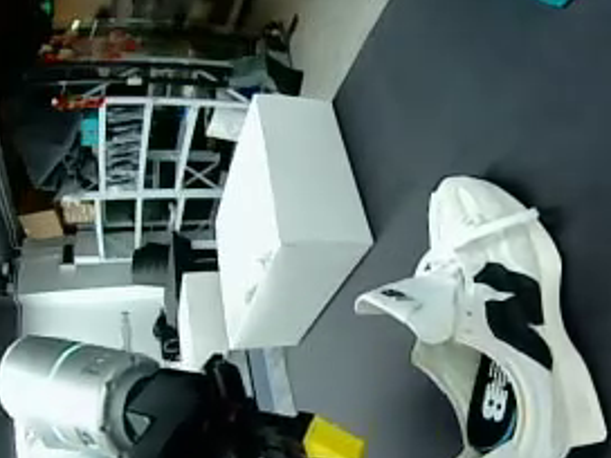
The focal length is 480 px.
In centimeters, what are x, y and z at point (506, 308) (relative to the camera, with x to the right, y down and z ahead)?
(15.4, 5.9, 33.6)

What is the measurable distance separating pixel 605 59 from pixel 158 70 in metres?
3.458

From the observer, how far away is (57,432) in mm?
356

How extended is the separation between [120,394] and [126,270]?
5043mm

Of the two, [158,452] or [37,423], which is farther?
[37,423]

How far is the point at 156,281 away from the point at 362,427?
443.0 cm

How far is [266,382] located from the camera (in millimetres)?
1250

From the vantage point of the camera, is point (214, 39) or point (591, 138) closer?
point (591, 138)

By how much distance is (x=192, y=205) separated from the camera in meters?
4.810

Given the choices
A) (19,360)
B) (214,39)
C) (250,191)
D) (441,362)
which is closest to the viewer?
(441,362)

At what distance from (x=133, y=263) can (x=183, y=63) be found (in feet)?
7.372

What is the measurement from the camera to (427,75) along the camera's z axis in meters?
0.562

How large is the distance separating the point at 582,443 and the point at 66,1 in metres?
5.979

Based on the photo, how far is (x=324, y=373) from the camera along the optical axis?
2.695 ft

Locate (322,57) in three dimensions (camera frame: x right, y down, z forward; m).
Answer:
(0.069, -1.157, 3.028)

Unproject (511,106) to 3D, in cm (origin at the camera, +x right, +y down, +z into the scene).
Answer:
(19.5, -12.9, 42.7)

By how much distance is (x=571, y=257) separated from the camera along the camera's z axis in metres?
0.349

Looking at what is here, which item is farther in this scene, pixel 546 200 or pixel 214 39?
pixel 214 39

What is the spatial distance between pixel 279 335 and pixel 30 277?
496.8cm

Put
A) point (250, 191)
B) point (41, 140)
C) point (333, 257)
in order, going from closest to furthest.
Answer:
point (333, 257), point (250, 191), point (41, 140)

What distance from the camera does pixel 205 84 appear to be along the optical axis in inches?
135.33

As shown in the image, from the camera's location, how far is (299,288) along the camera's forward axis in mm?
734

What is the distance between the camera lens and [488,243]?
37.0 cm
